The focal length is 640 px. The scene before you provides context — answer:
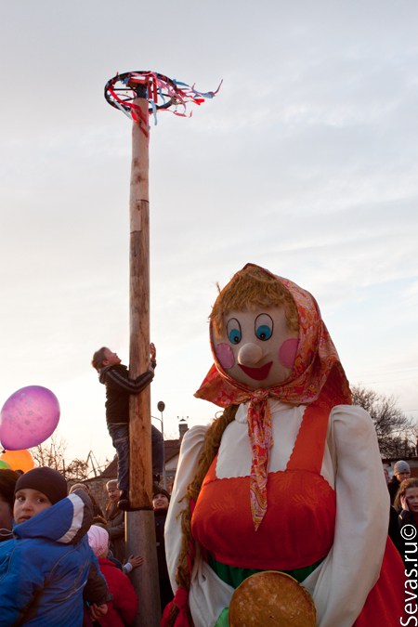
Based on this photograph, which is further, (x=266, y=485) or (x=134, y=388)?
(x=134, y=388)

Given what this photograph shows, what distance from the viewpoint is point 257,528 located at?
9.52ft

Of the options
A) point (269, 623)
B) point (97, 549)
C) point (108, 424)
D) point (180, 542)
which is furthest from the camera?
point (108, 424)

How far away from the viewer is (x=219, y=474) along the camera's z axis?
3225 mm

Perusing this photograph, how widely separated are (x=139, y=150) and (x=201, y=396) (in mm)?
2651

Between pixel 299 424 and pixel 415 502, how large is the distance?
98.1 inches

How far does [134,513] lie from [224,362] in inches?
75.9

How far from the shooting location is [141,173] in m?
5.45

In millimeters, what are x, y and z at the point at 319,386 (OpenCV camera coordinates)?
(581, 388, 3371)

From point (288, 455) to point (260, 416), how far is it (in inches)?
10.9

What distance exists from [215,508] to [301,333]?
0.98m

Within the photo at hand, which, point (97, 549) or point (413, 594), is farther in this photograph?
point (97, 549)

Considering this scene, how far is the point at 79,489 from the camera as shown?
3.37 metres

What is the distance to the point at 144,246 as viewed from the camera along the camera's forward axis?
5.30 m

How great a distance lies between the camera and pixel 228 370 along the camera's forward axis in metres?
3.46

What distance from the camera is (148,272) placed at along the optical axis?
5.28m

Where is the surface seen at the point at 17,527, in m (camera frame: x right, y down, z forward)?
(-0.90, 1.00, 3.00)

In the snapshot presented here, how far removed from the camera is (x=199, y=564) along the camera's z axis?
328 centimetres

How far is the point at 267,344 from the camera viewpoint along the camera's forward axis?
332cm

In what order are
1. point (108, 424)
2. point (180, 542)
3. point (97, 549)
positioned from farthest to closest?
point (108, 424) > point (97, 549) > point (180, 542)

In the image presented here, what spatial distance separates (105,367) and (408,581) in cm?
293

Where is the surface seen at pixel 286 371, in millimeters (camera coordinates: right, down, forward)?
(404, 300, 3328)
